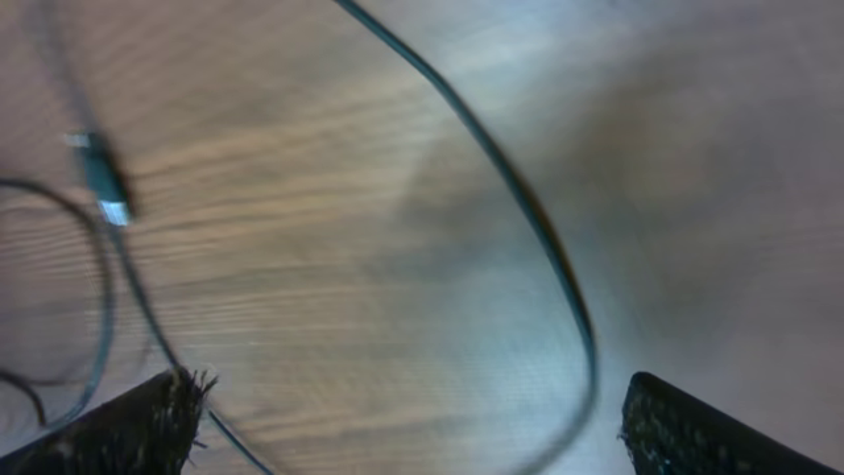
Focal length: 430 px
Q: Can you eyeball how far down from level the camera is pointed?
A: 63 deg
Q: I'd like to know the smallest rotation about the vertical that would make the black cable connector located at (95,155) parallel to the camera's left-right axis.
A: 66 deg
